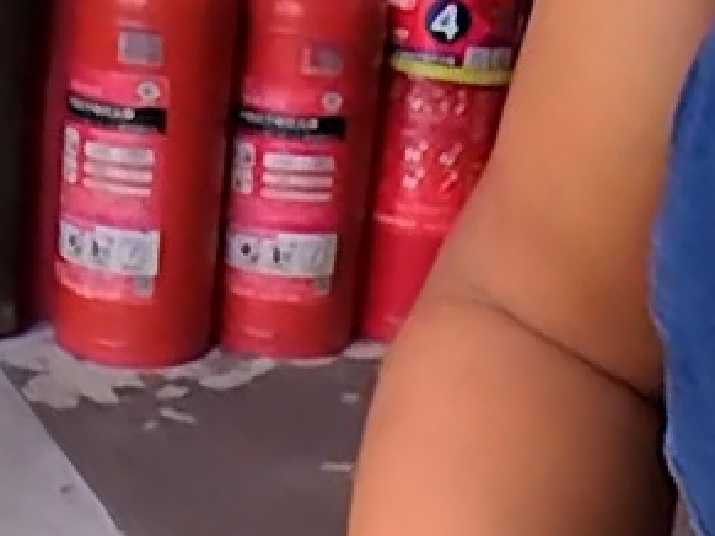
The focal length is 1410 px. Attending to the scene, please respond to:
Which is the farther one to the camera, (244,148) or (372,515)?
(244,148)

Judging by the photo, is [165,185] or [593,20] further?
[165,185]

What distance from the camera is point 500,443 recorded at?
0.340m

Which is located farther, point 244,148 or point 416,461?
point 244,148

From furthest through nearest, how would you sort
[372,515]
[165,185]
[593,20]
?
[165,185] → [372,515] → [593,20]

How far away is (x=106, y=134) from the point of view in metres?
1.043

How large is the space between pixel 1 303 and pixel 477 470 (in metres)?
0.852

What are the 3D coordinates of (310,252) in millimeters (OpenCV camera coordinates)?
(-38, -13, 1139)

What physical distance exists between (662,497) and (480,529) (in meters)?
0.068

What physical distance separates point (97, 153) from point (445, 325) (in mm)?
723

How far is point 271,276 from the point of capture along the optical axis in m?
1.142

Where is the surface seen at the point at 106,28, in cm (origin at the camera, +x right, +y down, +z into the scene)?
(-19.0, -18.1, 105.3)

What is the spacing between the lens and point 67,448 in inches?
37.50

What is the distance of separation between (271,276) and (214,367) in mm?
88

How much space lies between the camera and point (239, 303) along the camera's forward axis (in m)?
1.150

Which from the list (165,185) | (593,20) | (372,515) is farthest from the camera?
(165,185)

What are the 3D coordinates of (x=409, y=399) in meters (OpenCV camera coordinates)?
(0.013, 0.033, 0.359)

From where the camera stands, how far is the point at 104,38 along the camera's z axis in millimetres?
1052

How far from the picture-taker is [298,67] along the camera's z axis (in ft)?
3.521

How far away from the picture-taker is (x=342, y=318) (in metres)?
1.180

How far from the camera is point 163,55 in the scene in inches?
40.49

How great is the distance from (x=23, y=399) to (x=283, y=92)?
309 millimetres

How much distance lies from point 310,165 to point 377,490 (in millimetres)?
795
